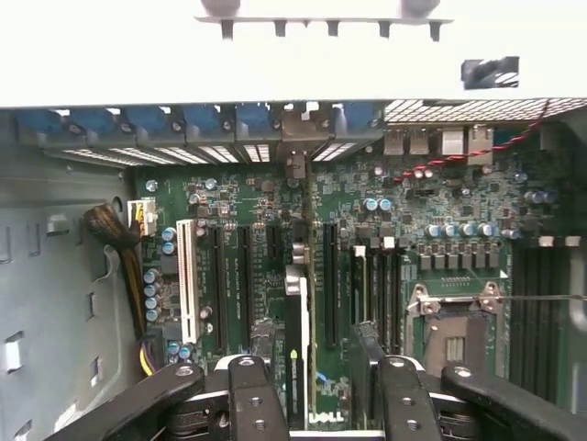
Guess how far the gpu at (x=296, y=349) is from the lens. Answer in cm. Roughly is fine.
~20 cm
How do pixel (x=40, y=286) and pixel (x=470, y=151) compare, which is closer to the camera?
pixel (x=40, y=286)
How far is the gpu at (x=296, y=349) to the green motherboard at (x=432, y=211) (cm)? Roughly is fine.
~15 cm
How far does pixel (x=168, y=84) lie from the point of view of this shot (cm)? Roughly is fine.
~11 cm
